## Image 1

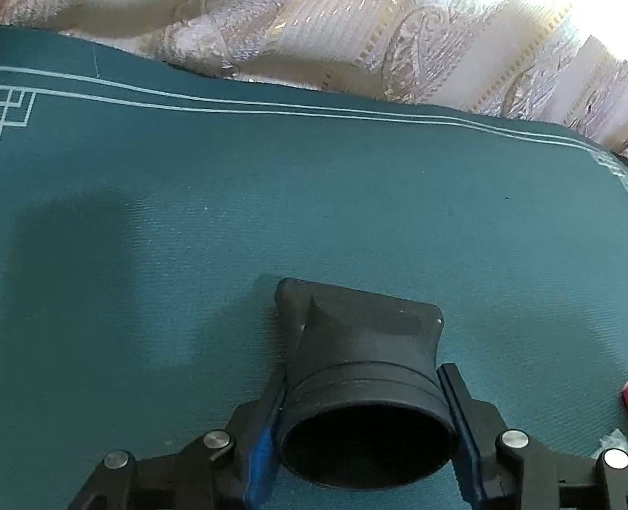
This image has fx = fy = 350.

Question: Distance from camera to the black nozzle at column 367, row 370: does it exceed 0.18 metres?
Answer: no

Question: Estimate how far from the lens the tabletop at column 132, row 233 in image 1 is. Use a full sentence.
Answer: Along the camera's viewing axis, the tabletop at column 132, row 233 in image 1 is 0.168 metres out.

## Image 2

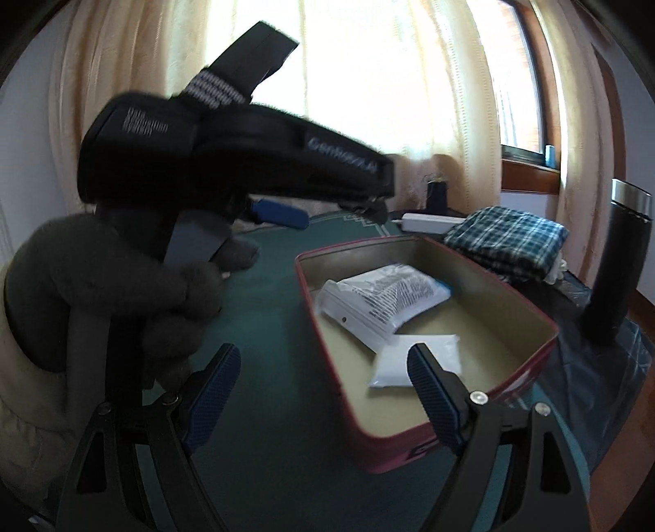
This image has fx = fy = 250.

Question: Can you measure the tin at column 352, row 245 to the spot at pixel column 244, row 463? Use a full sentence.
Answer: The tin at column 352, row 245 and the spot at pixel column 244, row 463 are 0.271 metres apart.

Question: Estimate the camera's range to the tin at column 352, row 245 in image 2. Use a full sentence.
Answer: The camera sees the tin at column 352, row 245 in image 2 at a depth of 0.322 metres.

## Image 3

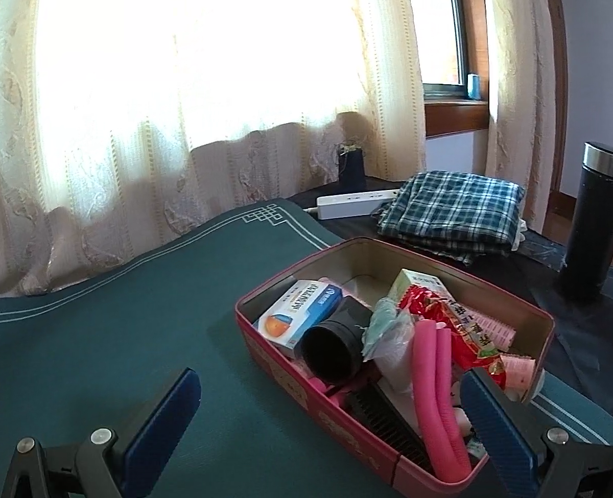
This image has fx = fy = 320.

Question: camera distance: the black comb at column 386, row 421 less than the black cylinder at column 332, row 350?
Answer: yes

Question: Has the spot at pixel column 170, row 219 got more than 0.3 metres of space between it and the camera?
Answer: yes

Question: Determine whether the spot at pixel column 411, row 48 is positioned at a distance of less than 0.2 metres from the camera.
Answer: no

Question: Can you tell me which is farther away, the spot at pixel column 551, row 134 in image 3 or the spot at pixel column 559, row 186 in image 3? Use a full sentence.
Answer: Looking at the spot at pixel column 551, row 134 in image 3 and the spot at pixel column 559, row 186 in image 3, the one further back is the spot at pixel column 559, row 186 in image 3.

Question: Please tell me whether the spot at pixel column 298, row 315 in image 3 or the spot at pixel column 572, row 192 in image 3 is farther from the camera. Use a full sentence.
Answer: Measured from the camera, the farther of the spot at pixel column 298, row 315 in image 3 and the spot at pixel column 572, row 192 in image 3 is the spot at pixel column 572, row 192 in image 3.

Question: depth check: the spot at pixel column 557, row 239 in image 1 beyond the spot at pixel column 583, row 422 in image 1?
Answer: yes

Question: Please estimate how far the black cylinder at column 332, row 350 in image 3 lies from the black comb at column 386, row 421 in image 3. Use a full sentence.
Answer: The Euclidean distance from the black cylinder at column 332, row 350 in image 3 to the black comb at column 386, row 421 in image 3 measures 0.070 metres.

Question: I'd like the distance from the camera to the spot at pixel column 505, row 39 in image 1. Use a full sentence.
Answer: The depth of the spot at pixel column 505, row 39 in image 1 is 0.253 metres.

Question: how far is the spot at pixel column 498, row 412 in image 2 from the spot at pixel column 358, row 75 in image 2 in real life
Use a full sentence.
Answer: The spot at pixel column 358, row 75 in image 2 and the spot at pixel column 498, row 412 in image 2 are 0.685 metres apart.

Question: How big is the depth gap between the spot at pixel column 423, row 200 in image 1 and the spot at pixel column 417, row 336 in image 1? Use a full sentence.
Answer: From the camera, the spot at pixel column 423, row 200 in image 1 is more distant than the spot at pixel column 417, row 336 in image 1 by 0.111 metres.

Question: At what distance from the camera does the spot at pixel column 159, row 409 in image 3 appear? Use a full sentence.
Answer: Relative to the camera, the spot at pixel column 159, row 409 in image 3 sits at a depth of 0.078 metres.

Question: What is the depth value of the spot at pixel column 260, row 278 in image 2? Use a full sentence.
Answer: The spot at pixel column 260, row 278 in image 2 appears at a camera distance of 0.390 metres.

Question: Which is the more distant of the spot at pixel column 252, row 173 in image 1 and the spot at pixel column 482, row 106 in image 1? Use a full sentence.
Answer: From the camera's viewpoint, the farther of the spot at pixel column 252, row 173 in image 1 and the spot at pixel column 482, row 106 in image 1 is the spot at pixel column 482, row 106 in image 1.

